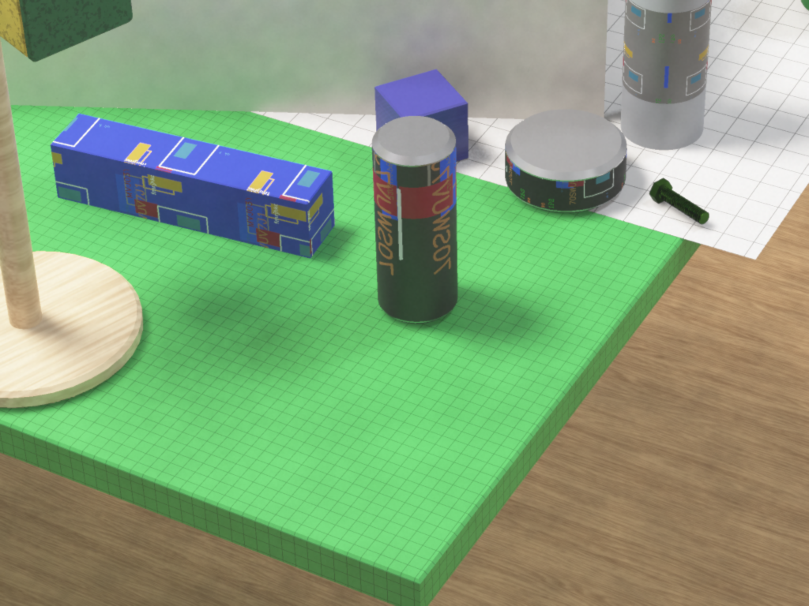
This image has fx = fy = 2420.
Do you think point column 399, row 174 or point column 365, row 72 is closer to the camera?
point column 399, row 174
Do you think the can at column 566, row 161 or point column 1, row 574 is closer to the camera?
can at column 566, row 161
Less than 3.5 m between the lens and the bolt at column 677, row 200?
yep
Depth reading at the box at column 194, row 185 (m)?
1.6
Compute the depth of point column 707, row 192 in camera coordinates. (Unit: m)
1.7
